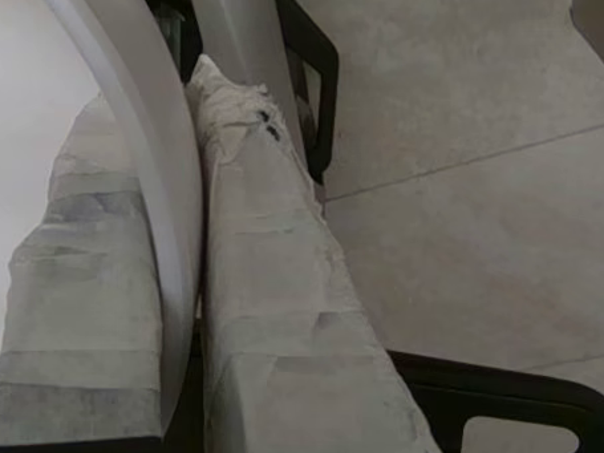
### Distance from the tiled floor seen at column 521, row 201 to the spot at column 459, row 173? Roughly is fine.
0.1 m

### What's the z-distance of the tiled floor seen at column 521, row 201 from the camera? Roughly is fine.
1.2 m

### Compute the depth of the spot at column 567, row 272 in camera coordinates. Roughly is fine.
1.3 m

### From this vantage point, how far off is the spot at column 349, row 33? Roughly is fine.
1.1 m

